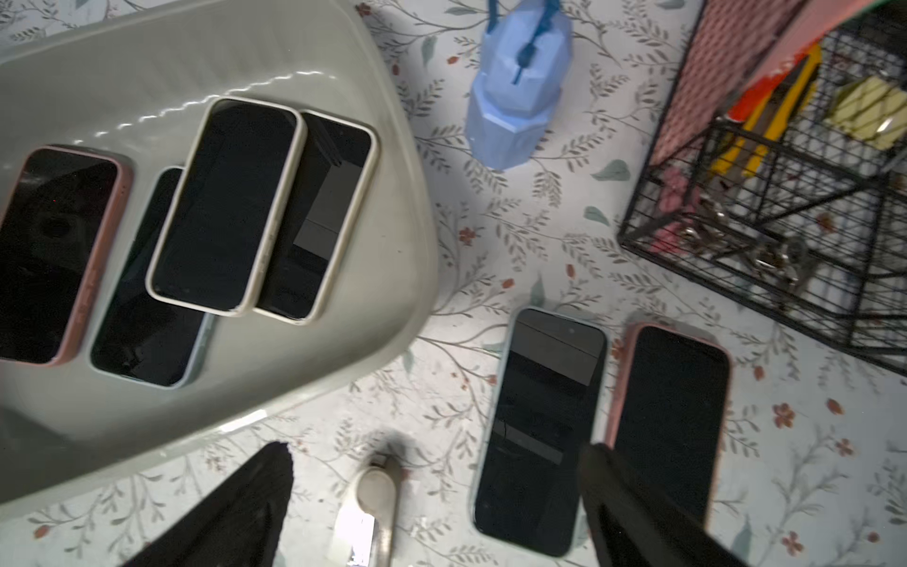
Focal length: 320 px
Prompt: Find: distance between gripper tips and the pink-cased phone seen at (637, 327).
Response: 20.5 cm.

